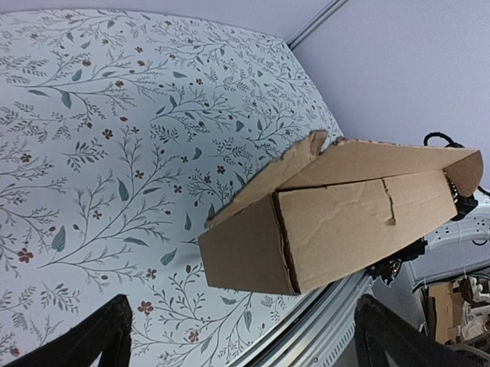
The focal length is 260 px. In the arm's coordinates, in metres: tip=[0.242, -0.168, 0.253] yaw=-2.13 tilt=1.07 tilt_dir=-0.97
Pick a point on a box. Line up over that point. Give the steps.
Box: at (320, 214)
Going straight down, the gripper lands at: (122, 303)
Offset right in the image ≈ 0.060 m
Offset up in the image ≈ 0.057 m
Image right, in the arm's axes = (cos(yaw), sin(yaw)) = (cos(-2.13), sin(-2.13)) = (-0.531, -0.848)
Image up, in the arm's axes = (-sin(yaw), cos(yaw)) = (0.848, -0.531)
Move = offset right · image right + offset up · image up = 0.060 · (-0.531, -0.848) + 0.057 · (0.848, -0.531) = (0.016, -0.081) m
Goal = tip + move = (0.242, -0.168) + (0.016, -0.081) = (0.258, -0.249) m
Length of the move = √(0.016² + (-0.081)²) = 0.083 m
Lined up to begin with (within 0.02 m)? 0.083 ≥ 0.02, so no
